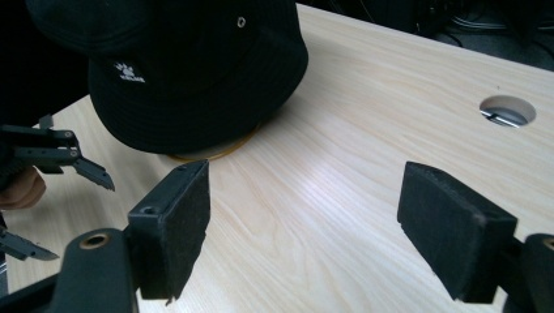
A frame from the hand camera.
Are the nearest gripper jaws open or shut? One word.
Open
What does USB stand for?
Universal Serial Bus
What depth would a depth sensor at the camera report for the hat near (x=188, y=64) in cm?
24.6 cm
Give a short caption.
Black bucket hat on a pale wooden table
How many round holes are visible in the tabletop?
There is one round hole in the tabletop.
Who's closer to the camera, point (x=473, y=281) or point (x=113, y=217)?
Point (x=473, y=281)
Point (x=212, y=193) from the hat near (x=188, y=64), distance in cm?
14.5 cm
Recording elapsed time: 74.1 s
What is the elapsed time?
74.1 s
